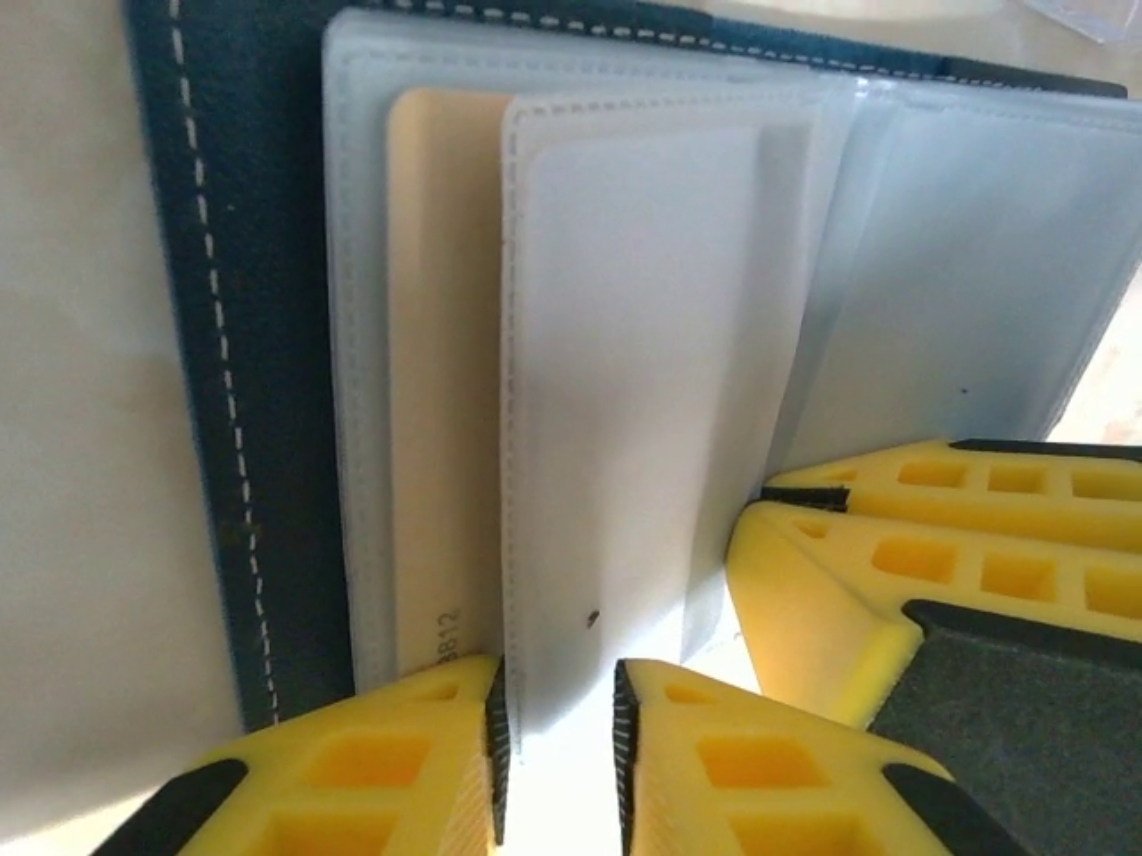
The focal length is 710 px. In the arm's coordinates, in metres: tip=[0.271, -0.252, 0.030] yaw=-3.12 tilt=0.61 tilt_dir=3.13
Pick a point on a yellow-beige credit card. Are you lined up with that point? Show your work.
Yellow-beige credit card: at (441, 357)
Going straight down, the gripper lands at: (555, 679)
Error right in the picture ≈ -0.012 m
Error up in the picture ≈ 0.048 m
Picture right, in the arm's axes = (cos(yaw), sin(yaw)) = (cos(-3.12), sin(-3.12)) = (-1.000, -0.022)
Picture up, in the arm's axes = (-sin(yaw), cos(yaw)) = (0.022, -1.000)
Move = error right × picture right + error up × picture up = -0.012 × (-1.000, -0.022) + 0.048 × (0.022, -1.000) = (0.013, -0.048) m
Goal = tip + move = (0.271, -0.252) + (0.013, -0.048) = (0.284, -0.300) m
Length of the move = √(0.013² + (-0.048)²) = 0.050 m
Lined up (within 0.02 m)? 0.050 ≥ 0.02, so no
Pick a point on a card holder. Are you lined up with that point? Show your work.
Card holder: at (216, 357)
Going straight down, the gripper lands at: (555, 679)
Error right in the picture ≈ -0.030 m
Error up in the picture ≈ 0.051 m
Picture right, in the arm's axes = (cos(yaw), sin(yaw)) = (cos(-3.12), sin(-3.12)) = (-1.000, -0.022)
Picture up, in the arm's axes = (-sin(yaw), cos(yaw)) = (0.022, -1.000)
Move = error right × picture right + error up × picture up = -0.030 × (-1.000, -0.022) + 0.051 × (0.022, -1.000) = (0.031, -0.050) m
Goal = tip + move = (0.271, -0.252) + (0.031, -0.050) = (0.302, -0.302) m
Length of the move = √(0.031² + (-0.050)²) = 0.059 m
Lined up (within 0.02 m)? 0.059 ≥ 0.02, so no
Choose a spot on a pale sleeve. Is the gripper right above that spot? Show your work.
Pale sleeve: at (643, 357)
Going straight down, the gripper lands at: (555, 679)
Error right in the picture ≈ 0.012 m
Error up in the picture ≈ 0.045 m
Picture right, in the arm's axes = (cos(yaw), sin(yaw)) = (cos(-3.12), sin(-3.12)) = (-1.000, -0.022)
Picture up, in the arm's axes = (-sin(yaw), cos(yaw)) = (0.022, -1.000)
Move = error right × picture right + error up × picture up = 0.012 × (-1.000, -0.022) + 0.045 × (0.022, -1.000) = (-0.011, -0.045) m
Goal = tip + move = (0.271, -0.252) + (-0.011, -0.045) = (0.260, -0.297) m
Length of the move = √((-0.011)² + (-0.045)²) = 0.046 m
Lined up (within 0.02 m)? 0.046 ≥ 0.02, so no
